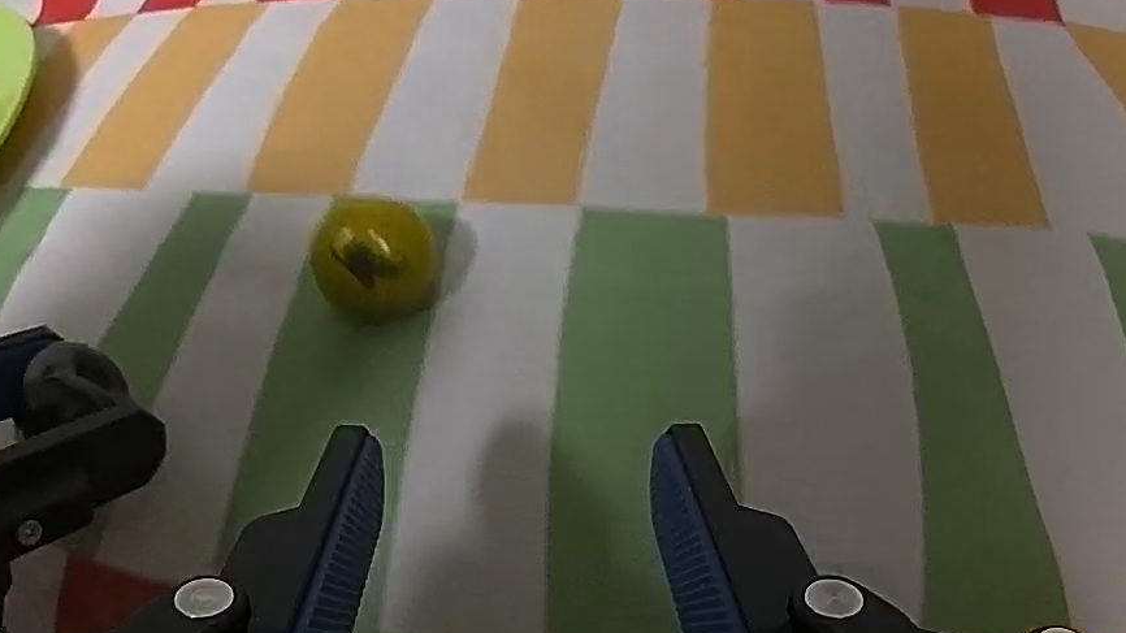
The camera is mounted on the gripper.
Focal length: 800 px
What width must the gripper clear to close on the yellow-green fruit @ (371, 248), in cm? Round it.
Approx. 3 centimetres
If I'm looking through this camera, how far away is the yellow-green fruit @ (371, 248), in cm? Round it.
Approx. 18 centimetres
